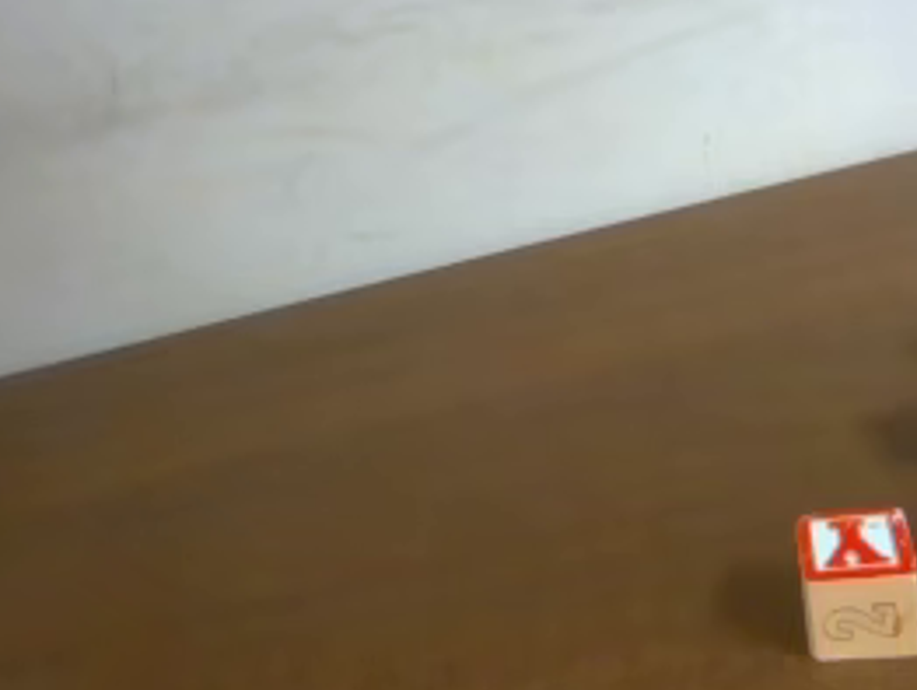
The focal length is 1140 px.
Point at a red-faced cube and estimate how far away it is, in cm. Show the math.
Pixel: (859, 576)
Endpoints: (856, 514), (864, 657)
Size in the image = sqrt((864 - 856)**2 + (657 - 514)**2) = 143 px
Real size ~ 4.1 cm
Depth = focal length * real size / size in the image = 1140 * 4.1 / 143 = 32.7 cm
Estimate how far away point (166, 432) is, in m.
0.54
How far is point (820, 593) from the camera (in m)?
0.32
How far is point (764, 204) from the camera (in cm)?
60.8
